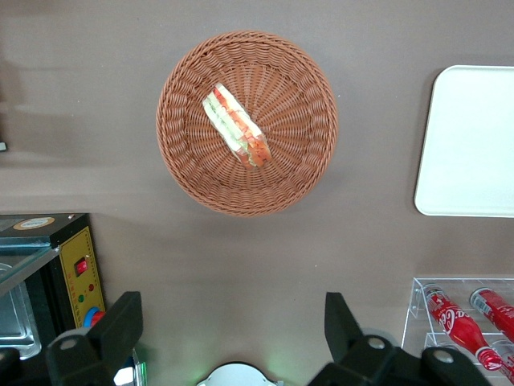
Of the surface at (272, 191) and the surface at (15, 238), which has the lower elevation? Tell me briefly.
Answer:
It's the surface at (272, 191).
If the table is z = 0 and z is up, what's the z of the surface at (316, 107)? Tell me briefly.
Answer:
Its height is 27 millimetres.
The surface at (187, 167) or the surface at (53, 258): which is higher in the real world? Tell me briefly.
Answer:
The surface at (53, 258) is higher.
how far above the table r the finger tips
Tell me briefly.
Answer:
The tips are 425 millimetres up.
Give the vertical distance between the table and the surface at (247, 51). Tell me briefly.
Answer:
Its height is 31 millimetres.
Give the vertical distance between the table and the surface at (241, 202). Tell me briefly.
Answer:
Its height is 39 millimetres.
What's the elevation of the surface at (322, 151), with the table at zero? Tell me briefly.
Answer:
Its height is 43 millimetres.
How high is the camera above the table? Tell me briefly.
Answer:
The camera is at 567 millimetres.
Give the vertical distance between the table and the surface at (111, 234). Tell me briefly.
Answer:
Its height is 0 millimetres.
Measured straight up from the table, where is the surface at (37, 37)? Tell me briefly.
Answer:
It's 0 millimetres up.
